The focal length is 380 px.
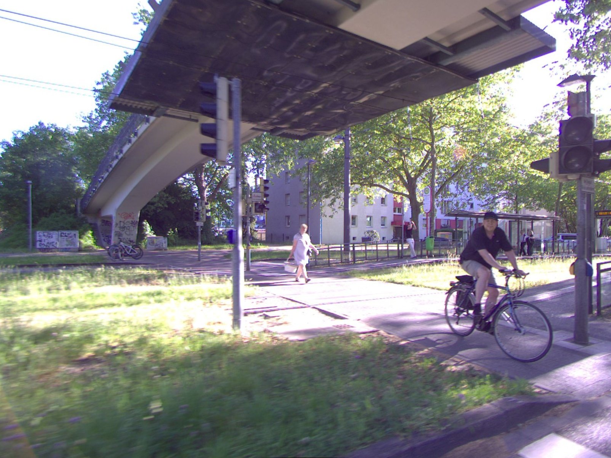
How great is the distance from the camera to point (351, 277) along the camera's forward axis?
11635 mm

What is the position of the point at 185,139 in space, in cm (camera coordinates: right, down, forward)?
(-475, -342, 1500)

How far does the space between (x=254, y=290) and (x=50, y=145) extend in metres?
35.4

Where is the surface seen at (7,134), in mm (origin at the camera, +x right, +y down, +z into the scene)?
(-26805, -8201, 34075)

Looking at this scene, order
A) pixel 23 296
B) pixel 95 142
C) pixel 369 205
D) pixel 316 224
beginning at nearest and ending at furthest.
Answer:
1. pixel 23 296
2. pixel 95 142
3. pixel 316 224
4. pixel 369 205

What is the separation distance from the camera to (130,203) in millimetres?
26919

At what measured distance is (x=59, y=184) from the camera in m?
35.1

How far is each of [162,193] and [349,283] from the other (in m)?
31.8

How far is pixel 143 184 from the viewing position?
22.7 metres

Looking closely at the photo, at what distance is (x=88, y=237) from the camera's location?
99.1 ft

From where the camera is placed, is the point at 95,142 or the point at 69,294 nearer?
the point at 69,294

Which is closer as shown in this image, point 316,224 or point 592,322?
point 592,322

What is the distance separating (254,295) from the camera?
27.3 feet

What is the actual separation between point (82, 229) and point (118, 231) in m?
3.77

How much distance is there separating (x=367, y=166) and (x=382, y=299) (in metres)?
21.7

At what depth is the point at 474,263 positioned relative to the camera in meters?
5.08

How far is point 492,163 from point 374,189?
1370 cm

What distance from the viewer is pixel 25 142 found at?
110 ft

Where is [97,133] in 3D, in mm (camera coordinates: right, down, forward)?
(-17182, -7602, 31327)

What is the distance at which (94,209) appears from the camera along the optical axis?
3588cm

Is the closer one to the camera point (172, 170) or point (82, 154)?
point (172, 170)

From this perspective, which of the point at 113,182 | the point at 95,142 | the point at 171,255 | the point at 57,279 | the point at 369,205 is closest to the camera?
the point at 57,279

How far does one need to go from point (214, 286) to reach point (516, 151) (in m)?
32.7
